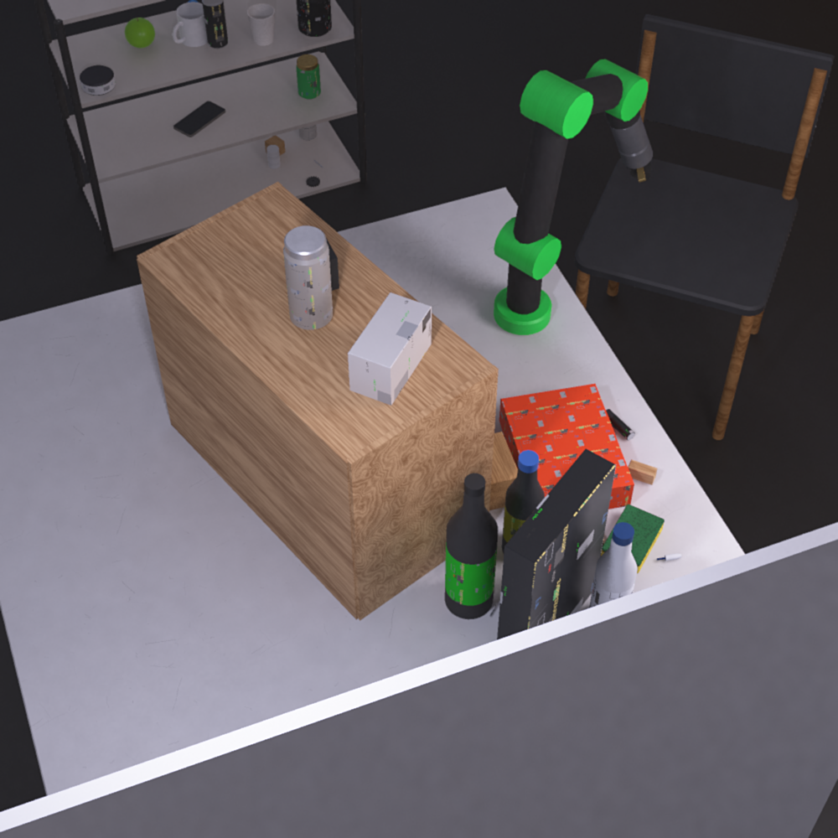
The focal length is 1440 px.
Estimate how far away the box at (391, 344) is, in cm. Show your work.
Real size ≈ 15.1 cm
Edge pixels: (360, 393), (419, 302)
Size in pixels = √((419 − 360)² + (393 − 302)²) = 108 px
Distance from the camera = focal length × real size / size in pixels = 1440 × 15.1 / 108 = 201.3 cm
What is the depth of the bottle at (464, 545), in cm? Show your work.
Real size ≈ 7.3 cm
Edge pixels: (446, 544), (496, 547)
Size in pixels = √((496 − 446)² + (547 − 544)²) = 50 px
Distance from the camera = focal length × real size / size in pixels = 1440 × 7.3 / 50 = 210.2 cm
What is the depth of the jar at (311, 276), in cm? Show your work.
Real size ≈ 6.1 cm
Edge pixels: (286, 279), (329, 275)
Size in pixels = √((329 − 286)² + (279 − 275)²) = 43 px
Distance from the camera = focal length × real size / size in pixels = 1440 × 6.1 / 43 = 204.3 cm
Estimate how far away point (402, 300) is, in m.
2.003
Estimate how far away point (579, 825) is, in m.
1.964
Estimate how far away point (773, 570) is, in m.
1.613
